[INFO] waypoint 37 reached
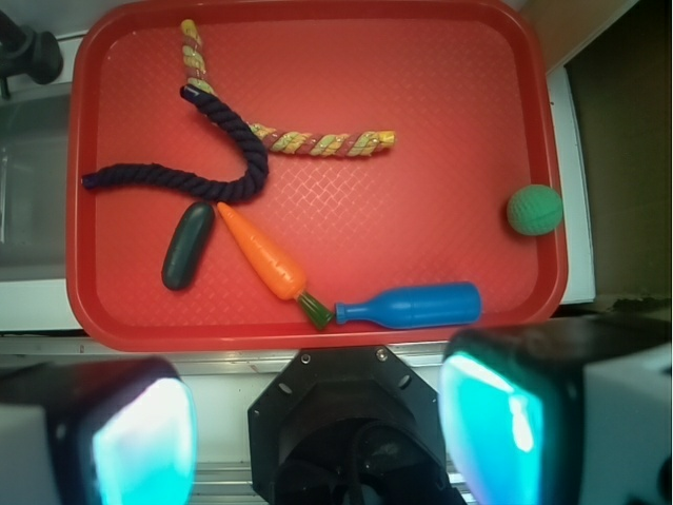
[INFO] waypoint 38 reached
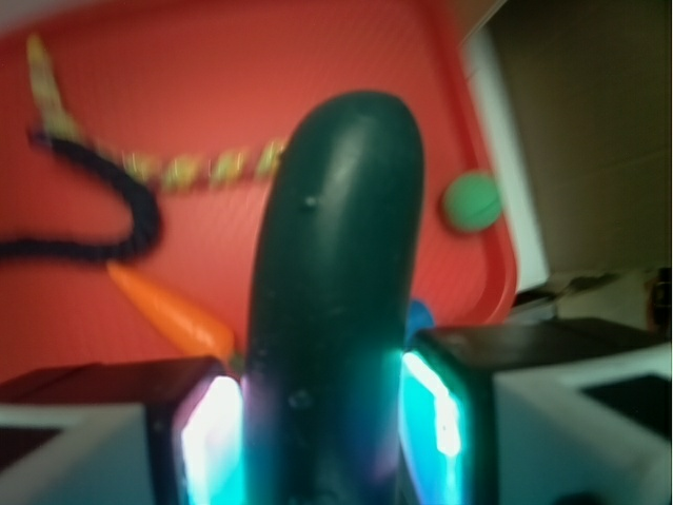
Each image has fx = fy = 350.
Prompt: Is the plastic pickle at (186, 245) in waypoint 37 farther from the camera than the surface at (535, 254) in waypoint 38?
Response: no

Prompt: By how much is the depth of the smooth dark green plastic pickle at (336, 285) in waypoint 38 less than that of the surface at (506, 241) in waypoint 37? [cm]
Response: 22.6 cm

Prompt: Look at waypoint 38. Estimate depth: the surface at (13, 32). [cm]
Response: around 20.9 cm

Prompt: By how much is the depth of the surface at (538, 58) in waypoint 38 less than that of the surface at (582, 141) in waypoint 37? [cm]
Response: 4.8 cm

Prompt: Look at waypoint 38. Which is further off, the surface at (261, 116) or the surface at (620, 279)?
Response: the surface at (620, 279)

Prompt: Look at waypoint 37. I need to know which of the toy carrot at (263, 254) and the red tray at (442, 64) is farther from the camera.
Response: the red tray

